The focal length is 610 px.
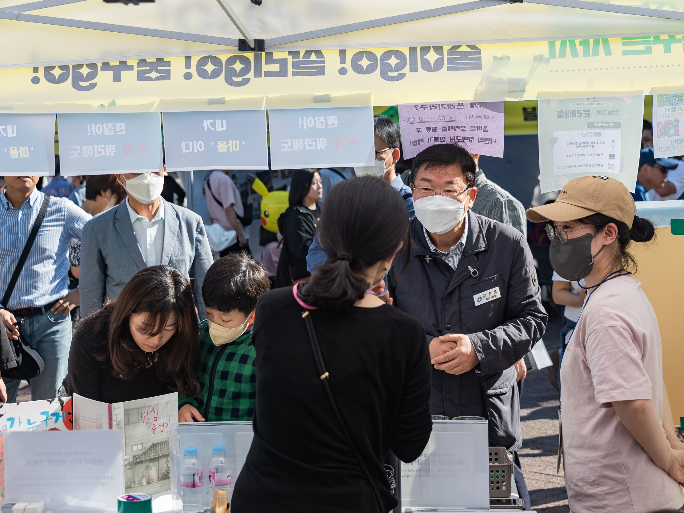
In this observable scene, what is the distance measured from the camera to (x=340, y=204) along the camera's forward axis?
52.9 inches

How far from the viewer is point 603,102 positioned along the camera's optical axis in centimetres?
265

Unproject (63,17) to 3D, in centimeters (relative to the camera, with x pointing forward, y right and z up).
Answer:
(264, -119, 102)

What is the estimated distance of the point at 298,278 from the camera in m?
4.50

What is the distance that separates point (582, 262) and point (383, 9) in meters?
1.39

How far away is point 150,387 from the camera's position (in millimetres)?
2194

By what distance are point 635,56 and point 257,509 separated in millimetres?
2310

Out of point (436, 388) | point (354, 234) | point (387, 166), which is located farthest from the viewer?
point (387, 166)

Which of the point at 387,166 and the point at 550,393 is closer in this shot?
the point at 387,166

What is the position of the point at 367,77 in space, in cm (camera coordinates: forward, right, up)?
(262, 11, 77)

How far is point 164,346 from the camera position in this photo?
222 centimetres

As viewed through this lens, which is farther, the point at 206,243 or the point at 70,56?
the point at 206,243

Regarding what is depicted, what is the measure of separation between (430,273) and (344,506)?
118 cm

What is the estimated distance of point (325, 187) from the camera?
5.80 metres

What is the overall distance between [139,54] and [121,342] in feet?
4.17

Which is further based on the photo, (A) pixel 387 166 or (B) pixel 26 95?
(A) pixel 387 166

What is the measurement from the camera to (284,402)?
1339 millimetres

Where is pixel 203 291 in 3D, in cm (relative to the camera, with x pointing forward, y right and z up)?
(228, -51, -13)

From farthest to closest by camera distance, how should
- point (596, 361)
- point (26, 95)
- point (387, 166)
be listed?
point (387, 166) > point (26, 95) > point (596, 361)

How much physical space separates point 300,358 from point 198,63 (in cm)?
177

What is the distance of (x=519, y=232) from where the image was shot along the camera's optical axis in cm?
250

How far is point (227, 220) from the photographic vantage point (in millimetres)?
6484

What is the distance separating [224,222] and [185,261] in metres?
3.13
